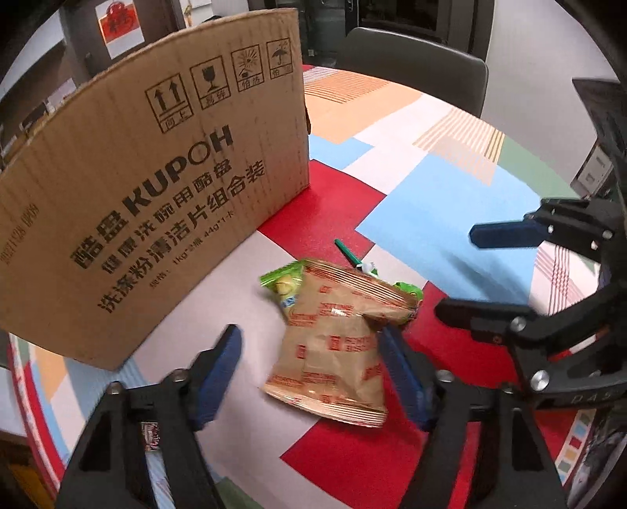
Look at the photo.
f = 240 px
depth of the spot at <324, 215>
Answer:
About 7.4 inches.
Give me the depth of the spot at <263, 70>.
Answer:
About 3.6 inches.
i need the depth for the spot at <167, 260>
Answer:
About 5.0 inches.
